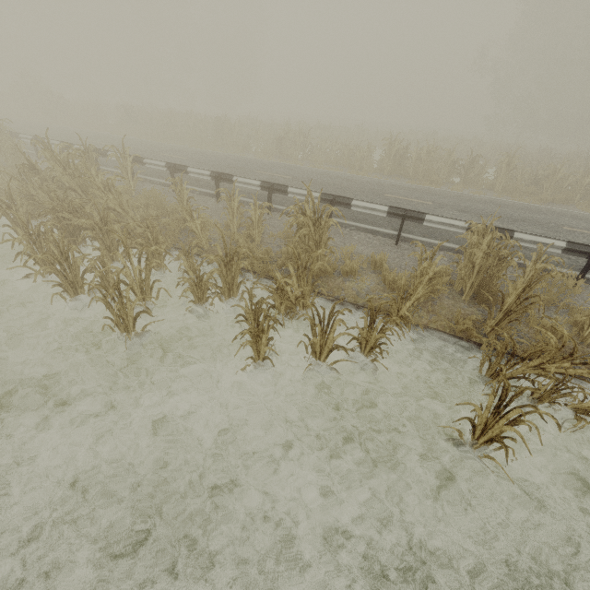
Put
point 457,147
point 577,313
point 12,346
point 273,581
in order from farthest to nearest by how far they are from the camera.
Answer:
point 457,147
point 577,313
point 12,346
point 273,581

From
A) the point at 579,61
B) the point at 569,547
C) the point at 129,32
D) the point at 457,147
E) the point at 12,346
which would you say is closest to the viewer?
the point at 569,547

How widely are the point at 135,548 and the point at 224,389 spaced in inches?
81.5

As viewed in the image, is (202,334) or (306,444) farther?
(202,334)

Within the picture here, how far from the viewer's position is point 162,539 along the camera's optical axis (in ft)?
10.1

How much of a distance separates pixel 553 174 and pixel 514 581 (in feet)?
57.3

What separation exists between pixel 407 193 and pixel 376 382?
31.4 ft

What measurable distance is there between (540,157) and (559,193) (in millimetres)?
12034

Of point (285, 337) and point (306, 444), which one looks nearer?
point (306, 444)

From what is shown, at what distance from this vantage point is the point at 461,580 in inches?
118

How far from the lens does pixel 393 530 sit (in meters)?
3.30

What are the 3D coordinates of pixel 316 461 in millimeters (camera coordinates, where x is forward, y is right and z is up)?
(3875, 285, -2186)

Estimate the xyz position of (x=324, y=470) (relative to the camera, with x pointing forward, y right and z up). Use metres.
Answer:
(3.79, 0.38, -2.25)

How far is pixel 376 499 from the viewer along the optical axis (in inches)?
140

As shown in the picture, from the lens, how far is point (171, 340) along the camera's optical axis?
18.2 feet

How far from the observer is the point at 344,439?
164 inches

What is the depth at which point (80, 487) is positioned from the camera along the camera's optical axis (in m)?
3.43

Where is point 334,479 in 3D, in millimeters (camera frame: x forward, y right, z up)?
(3701, 492, -2319)

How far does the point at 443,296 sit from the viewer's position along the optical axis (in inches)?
238

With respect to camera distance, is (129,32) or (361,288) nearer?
(361,288)
